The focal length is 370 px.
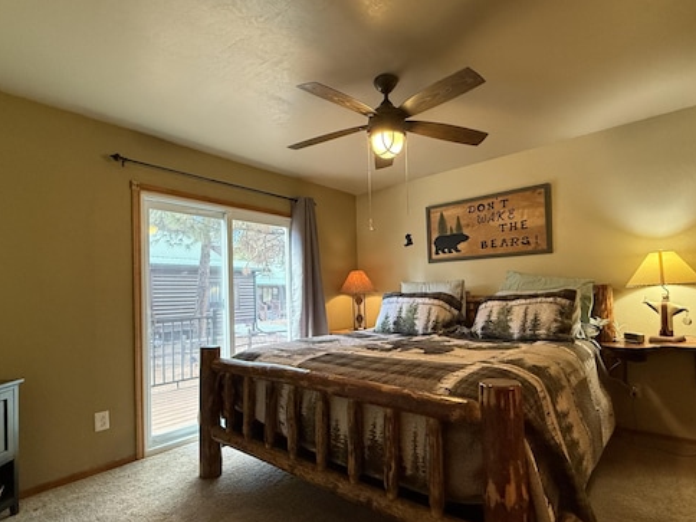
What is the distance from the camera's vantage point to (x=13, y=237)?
2182 millimetres

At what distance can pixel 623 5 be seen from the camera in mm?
1615

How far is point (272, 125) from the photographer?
8.90 ft

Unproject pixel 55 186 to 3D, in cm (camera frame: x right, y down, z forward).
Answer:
(-178, -45, 236)

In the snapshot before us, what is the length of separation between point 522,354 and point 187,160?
9.06ft

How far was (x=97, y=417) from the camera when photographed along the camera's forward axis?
237 cm

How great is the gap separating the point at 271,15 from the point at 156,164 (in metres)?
1.61

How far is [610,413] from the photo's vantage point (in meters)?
2.13

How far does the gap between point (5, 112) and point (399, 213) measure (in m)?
3.12

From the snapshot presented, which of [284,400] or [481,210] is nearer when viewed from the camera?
[284,400]

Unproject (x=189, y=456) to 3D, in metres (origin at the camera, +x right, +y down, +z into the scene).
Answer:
(-1.11, 1.38, 2.53)

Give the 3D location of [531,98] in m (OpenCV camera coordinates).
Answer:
(1.16, -1.01, 2.36)

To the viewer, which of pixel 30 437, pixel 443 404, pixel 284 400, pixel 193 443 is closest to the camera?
pixel 443 404

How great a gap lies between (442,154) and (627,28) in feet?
5.29

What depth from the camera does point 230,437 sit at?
6.58 feet

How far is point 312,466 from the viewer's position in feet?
5.15

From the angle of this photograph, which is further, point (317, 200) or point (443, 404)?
point (317, 200)

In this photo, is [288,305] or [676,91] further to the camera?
[288,305]

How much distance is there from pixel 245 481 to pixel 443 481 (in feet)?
4.74

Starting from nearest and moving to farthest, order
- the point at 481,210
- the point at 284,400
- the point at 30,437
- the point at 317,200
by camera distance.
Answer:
the point at 284,400 < the point at 30,437 < the point at 481,210 < the point at 317,200

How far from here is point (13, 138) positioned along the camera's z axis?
2246mm

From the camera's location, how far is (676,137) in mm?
2531

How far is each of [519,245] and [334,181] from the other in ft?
6.42
